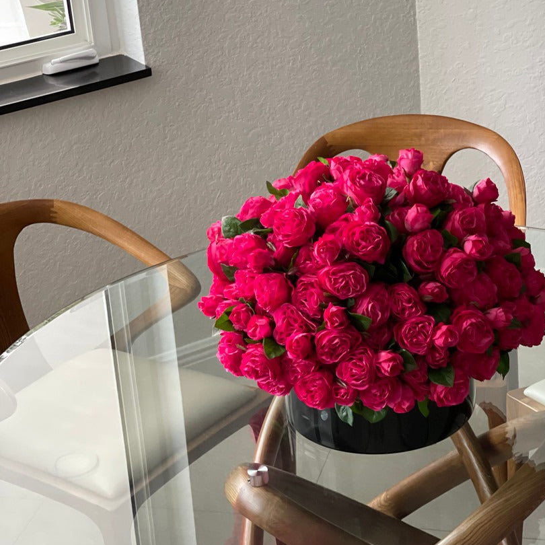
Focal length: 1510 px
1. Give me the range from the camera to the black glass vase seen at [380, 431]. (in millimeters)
About 2277 mm
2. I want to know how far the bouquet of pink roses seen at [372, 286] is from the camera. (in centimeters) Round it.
About 216 cm
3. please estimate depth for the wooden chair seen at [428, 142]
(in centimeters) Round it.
About 340 cm
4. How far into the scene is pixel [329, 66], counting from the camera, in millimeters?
About 4290 mm
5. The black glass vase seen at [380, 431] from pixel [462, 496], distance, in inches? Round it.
About 6 in
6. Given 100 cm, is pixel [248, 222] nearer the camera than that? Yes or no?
No
